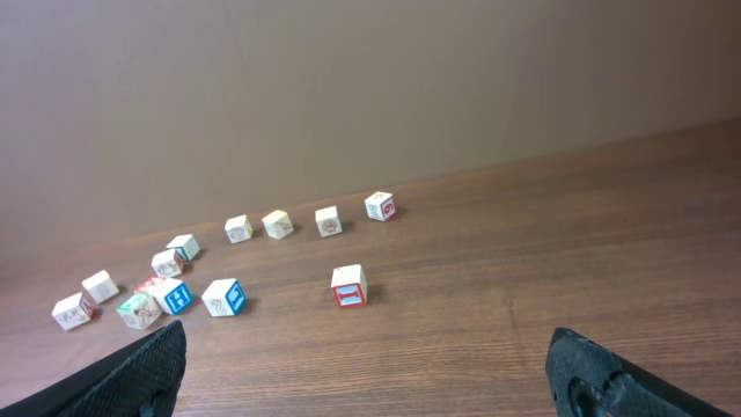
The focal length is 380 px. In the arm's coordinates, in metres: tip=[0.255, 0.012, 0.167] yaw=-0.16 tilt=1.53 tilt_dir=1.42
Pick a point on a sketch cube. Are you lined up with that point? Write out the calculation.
Sketch cube: pixel (140, 312)
Where the gripper would land if lowered vertically: below the picture
Offset right in the picture ≈ -0.311 m
Offset up in the picture ≈ 0.262 m
Picture right, in the arm's axes = (cos(yaw), sin(yaw)) = (cos(-0.16), sin(-0.16)) = (0.987, -0.159)
Picture up, in the arm's axes = (-sin(yaw), cos(yaw)) = (0.159, 0.987)
Move = offset right × picture right + offset up × picture up = -0.311 × (0.987, -0.159) + 0.262 × (0.159, 0.987) = (-0.265, 0.308) m
New position = tip + move = (0.255, 0.012) + (-0.265, 0.308) = (-0.010, 0.320) m
Length of the move = √((-0.265)² + 0.308²) = 0.406 m
Lined up (within 0.02 m)? 0.406 ≥ 0.02, so no
